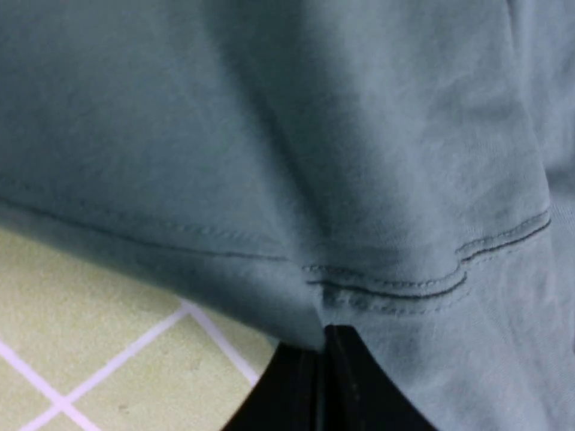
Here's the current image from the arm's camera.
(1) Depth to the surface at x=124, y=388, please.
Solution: 0.147 m
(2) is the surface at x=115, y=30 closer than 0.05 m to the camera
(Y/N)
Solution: N
